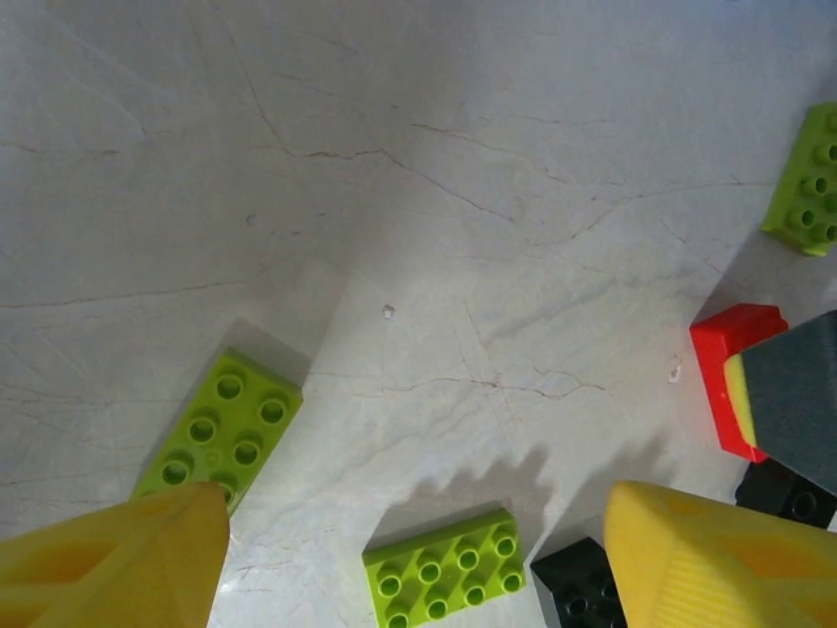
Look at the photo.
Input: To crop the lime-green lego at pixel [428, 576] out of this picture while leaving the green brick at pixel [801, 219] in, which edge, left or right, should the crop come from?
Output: left
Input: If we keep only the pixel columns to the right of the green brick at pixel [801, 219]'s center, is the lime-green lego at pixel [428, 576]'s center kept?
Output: no
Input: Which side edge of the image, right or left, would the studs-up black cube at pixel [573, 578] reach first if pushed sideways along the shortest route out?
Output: right
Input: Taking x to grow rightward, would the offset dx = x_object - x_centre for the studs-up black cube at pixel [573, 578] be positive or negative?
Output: positive
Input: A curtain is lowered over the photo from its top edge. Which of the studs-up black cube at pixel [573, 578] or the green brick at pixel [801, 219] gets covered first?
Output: the green brick
